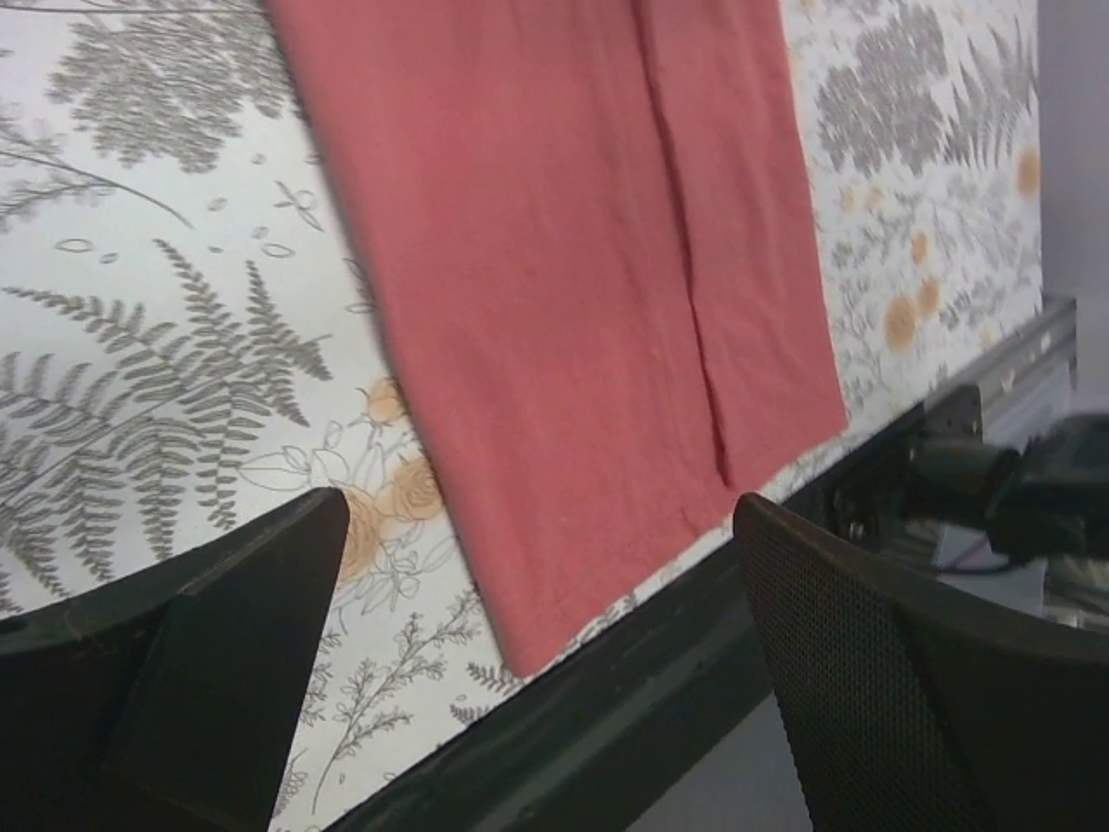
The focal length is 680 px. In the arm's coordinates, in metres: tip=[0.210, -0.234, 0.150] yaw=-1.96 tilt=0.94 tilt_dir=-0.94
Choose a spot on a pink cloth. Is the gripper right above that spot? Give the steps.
Pink cloth: pixel (572, 182)
Where the gripper would land: (332, 435)
Error right in the image ≈ 0.106 m
Error up in the image ≈ 0.105 m
Image right, in the arm's axes = (cos(yaw), sin(yaw)) = (cos(-1.96), sin(-1.96)) = (-0.379, -0.925)
Image up, in the arm's axes = (-sin(yaw), cos(yaw)) = (0.925, -0.379)
Move = error right × image right + error up × image up = 0.106 × (-0.379, -0.925) + 0.105 × (0.925, -0.379) = (0.057, -0.138) m
Goal = tip + move = (0.210, -0.234) + (0.057, -0.138) = (0.267, -0.372) m
Length of the move = √(0.057² + (-0.138)²) = 0.149 m
Lined up (within 0.02 m)? 0.149 ≥ 0.02, so no
